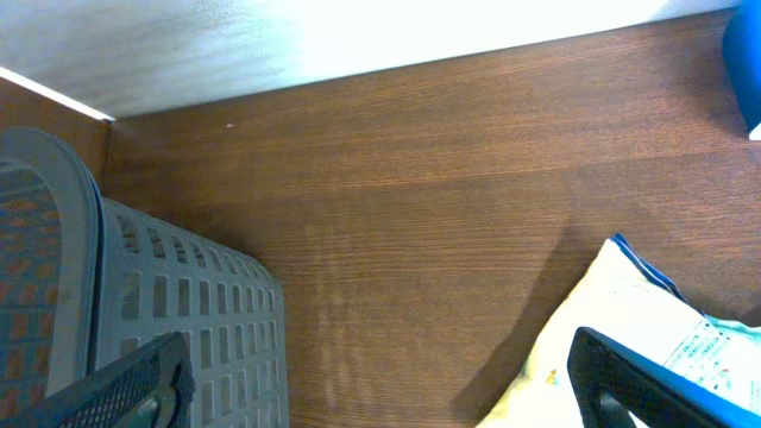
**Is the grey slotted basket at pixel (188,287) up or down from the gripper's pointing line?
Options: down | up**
down

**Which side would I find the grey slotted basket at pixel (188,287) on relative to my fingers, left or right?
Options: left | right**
left

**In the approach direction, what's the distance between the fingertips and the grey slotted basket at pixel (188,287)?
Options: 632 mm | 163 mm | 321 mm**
163 mm

